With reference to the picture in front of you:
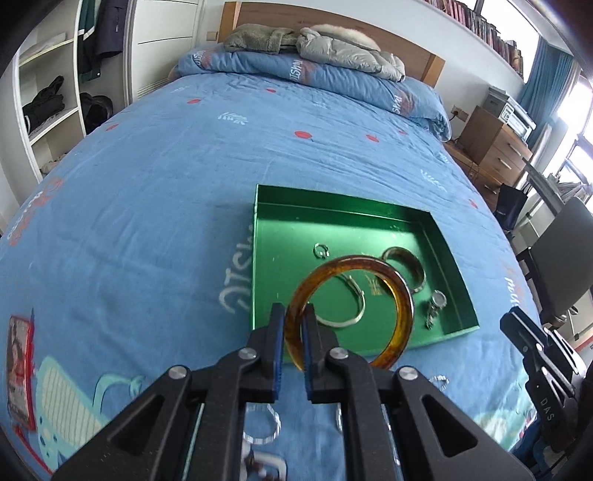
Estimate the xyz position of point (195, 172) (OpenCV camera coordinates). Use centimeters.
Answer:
(-15.9, -12.6, 33.3)

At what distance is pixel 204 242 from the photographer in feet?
0.840

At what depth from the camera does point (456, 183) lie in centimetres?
60.3

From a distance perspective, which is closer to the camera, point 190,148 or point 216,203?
point 216,203

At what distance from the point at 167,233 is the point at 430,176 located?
667 mm

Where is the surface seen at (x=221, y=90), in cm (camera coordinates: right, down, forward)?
(-26.3, -57.8, 64.8)

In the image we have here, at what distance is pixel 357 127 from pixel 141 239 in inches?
26.51

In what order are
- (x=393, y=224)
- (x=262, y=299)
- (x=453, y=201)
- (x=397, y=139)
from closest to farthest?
(x=262, y=299)
(x=393, y=224)
(x=453, y=201)
(x=397, y=139)

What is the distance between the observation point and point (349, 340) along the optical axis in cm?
22.1

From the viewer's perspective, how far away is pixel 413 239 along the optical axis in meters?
0.341

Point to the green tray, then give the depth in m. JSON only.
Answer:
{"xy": [267, 259], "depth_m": 0.261}

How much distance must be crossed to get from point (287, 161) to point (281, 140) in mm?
91

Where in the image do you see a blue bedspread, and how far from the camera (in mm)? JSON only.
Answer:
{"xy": [148, 185], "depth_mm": 296}

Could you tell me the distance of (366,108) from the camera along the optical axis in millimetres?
852

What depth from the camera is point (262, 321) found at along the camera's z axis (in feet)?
0.704

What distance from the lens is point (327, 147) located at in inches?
18.72

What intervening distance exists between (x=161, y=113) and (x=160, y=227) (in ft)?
1.499

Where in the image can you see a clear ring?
(261, 426)

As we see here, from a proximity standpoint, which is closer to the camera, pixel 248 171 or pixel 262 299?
pixel 262 299

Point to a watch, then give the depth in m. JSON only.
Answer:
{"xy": [436, 307], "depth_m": 0.249}

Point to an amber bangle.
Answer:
[393,285]

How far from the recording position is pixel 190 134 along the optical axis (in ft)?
1.340
